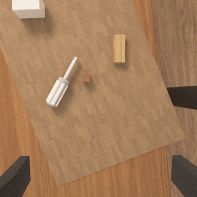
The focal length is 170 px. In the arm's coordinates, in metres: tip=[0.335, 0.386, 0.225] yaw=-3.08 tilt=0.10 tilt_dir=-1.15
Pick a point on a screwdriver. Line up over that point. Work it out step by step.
Screwdriver: pixel (60, 87)
Where the gripper would land: (96, 117)
Gap right in the image: about -0.077 m
Gap up in the image: about 0.070 m
Image right, in the arm's axes = (cos(yaw), sin(yaw)) = (cos(-3.08), sin(-3.08)) = (-0.998, -0.062)
Image up, in the arm's axes = (-sin(yaw), cos(yaw)) = (0.062, -0.998)
Move = gap right * image right + gap up * image up = -0.077 * (-0.998, -0.062) + 0.070 * (0.062, -0.998) = (0.081, -0.065) m
New position = tip + move = (0.335, 0.386) + (0.081, -0.065) = (0.416, 0.321) m
Distance to move = sqrt(0.081^2 + (-0.065)^2) = 0.104 m
Lined up before moving (within 0.02 m)? 0.104 >= 0.02, so no
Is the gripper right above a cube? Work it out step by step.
Cube: pixel (86, 78)
Where the gripper would land: (96, 117)
Gap right in the image: about -0.023 m
Gap up in the image: about 0.089 m
Image right, in the arm's axes = (cos(yaw), sin(yaw)) = (cos(-3.08), sin(-3.08)) = (-0.998, -0.062)
Image up, in the arm's axes = (-sin(yaw), cos(yaw)) = (0.062, -0.998)
Move = gap right * image right + gap up * image up = -0.023 * (-0.998, -0.062) + 0.089 * (0.062, -0.998) = (0.028, -0.087) m
New position = tip + move = (0.335, 0.386) + (0.028, -0.087) = (0.363, 0.299) m
Distance to move = sqrt(0.028^2 + (-0.087)^2) = 0.091 m
Lined up (within 0.02 m)? 0.091 >= 0.02, so no
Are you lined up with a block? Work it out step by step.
Block: pixel (119, 49)
Where the gripper would land: (96, 117)
Gap right in the image: about 0.050 m
Gap up in the image: about 0.153 m
Image right, in the arm's axes = (cos(yaw), sin(yaw)) = (cos(-3.08), sin(-3.08)) = (-0.998, -0.062)
Image up, in the arm's axes = (-sin(yaw), cos(yaw)) = (0.062, -0.998)
Move = gap right * image right + gap up * image up = 0.050 * (-0.998, -0.062) + 0.153 * (0.062, -0.998) = (-0.040, -0.156) m
New position = tip + move = (0.335, 0.386) + (-0.040, -0.156) = (0.295, 0.230) m
Distance to move = sqrt((-0.040)^2 + (-0.156)^2) = 0.161 m
Lined up (within 0.02 m)? 0.161 >= 0.02, so no
